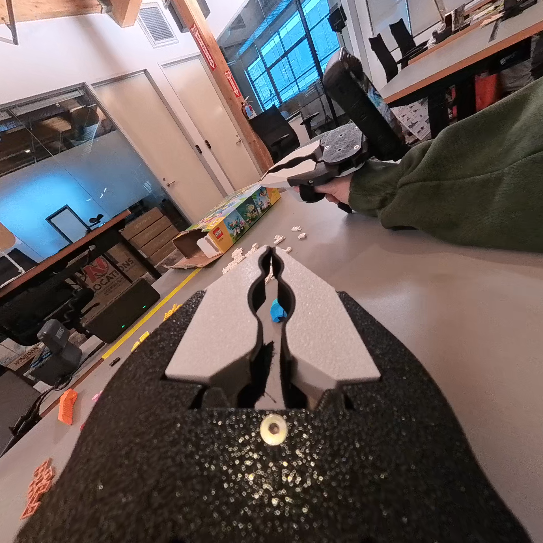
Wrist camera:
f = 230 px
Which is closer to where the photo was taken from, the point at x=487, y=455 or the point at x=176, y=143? The point at x=487, y=455 is closer to the camera.
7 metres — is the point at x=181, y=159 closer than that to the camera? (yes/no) yes
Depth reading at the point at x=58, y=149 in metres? I'd say 2.94 metres.
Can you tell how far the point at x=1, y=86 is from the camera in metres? Maybe 2.54 metres.
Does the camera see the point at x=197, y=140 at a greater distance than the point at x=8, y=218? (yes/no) yes
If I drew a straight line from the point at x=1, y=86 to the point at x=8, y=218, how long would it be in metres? 1.45 metres or so.
